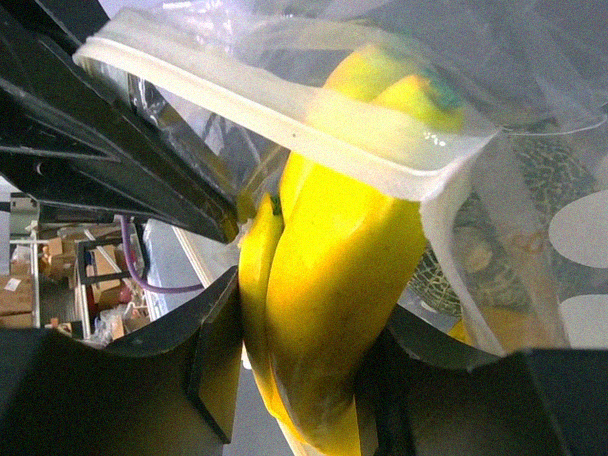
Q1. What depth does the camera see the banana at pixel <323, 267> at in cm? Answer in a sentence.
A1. The banana at pixel <323, 267> is at a depth of 7 centimetres.

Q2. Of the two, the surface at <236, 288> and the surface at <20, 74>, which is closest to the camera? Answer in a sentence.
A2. Of the two, the surface at <236, 288> and the surface at <20, 74>, the one nearest the camera is the surface at <20, 74>.

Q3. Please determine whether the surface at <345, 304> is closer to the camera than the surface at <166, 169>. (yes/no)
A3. Yes

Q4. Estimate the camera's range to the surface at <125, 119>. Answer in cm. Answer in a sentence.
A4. The surface at <125, 119> appears at a camera distance of 9 centimetres.

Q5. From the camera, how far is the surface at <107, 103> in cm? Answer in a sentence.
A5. In camera coordinates, the surface at <107, 103> has a depth of 9 centimetres.

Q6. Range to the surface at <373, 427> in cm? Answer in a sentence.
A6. The surface at <373, 427> has a depth from the camera of 9 centimetres.

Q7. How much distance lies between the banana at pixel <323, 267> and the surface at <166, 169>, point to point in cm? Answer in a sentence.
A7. Taking depth into account, the banana at pixel <323, 267> and the surface at <166, 169> are 5 centimetres apart.

